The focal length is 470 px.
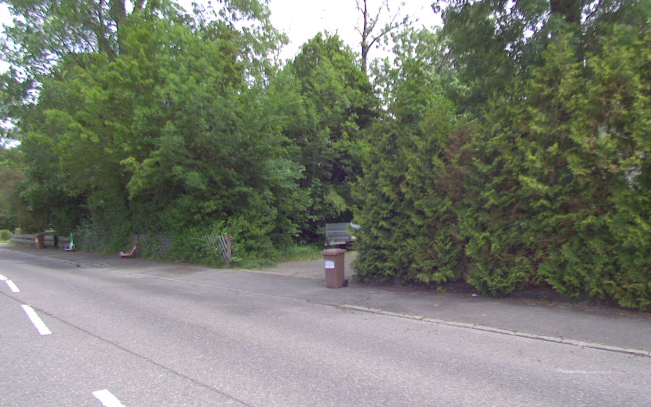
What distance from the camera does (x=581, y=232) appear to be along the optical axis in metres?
8.51

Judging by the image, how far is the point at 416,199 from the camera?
1071cm

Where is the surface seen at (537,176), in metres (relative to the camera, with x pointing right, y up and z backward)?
(3.76, 0.47, -8.21)

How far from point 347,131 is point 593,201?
2028 centimetres

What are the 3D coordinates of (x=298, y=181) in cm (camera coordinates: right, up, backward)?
(-145, 114, -2593)

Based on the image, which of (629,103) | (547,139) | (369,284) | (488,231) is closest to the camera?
(629,103)

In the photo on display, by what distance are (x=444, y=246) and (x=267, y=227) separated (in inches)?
384

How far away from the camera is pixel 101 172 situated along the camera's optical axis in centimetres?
2440

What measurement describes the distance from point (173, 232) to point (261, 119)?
6.60 meters

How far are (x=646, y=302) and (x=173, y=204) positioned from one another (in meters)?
16.9

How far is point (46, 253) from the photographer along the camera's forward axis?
26839 millimetres

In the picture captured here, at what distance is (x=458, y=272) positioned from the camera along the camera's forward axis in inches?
388

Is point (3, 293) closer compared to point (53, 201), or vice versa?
point (3, 293)

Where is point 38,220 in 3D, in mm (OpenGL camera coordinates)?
(-18922, -1097, -32806)

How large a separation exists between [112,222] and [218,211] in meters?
9.21

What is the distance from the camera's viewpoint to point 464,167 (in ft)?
31.1

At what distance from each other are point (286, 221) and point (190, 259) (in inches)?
222

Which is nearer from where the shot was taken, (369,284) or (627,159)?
(627,159)

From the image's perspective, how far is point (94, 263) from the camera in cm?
2031

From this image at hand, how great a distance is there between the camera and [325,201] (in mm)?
25595

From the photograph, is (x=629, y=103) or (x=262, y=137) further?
(x=262, y=137)

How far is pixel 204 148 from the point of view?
1884cm

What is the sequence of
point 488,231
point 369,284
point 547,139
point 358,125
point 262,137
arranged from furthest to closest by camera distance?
point 358,125 → point 262,137 → point 369,284 → point 488,231 → point 547,139
